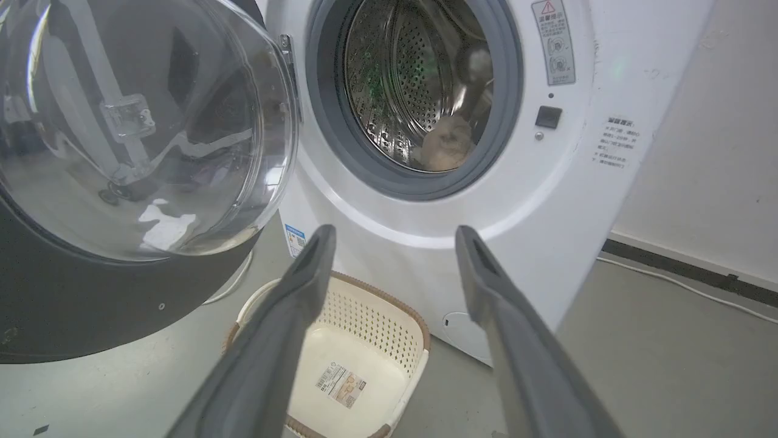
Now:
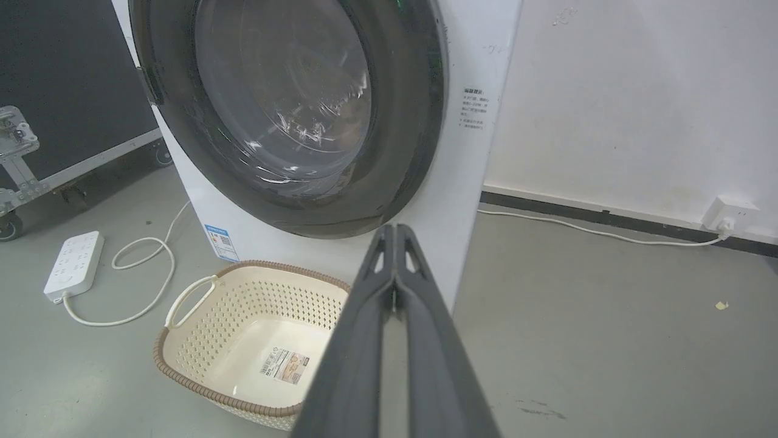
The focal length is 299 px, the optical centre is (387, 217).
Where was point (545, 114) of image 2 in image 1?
[670, 151]
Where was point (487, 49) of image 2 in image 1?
[649, 73]
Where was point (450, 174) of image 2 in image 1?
[567, 216]
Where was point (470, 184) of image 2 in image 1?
[593, 230]
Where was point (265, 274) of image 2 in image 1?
[335, 285]
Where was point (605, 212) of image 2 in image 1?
[732, 276]
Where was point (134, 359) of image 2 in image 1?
[204, 343]
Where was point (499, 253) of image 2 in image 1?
[591, 305]
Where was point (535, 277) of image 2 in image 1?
[635, 342]
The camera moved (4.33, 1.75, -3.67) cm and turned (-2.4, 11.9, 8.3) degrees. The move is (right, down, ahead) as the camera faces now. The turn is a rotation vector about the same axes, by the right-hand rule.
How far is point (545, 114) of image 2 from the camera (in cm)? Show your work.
In image 1: (670, 151)
Lens distortion: too large to triangulate
Depth by eye ≈ 82.3 cm
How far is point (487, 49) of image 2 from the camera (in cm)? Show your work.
In image 1: (649, 73)
Lens distortion: too large to triangulate
Depth by eye ≈ 31.7 cm
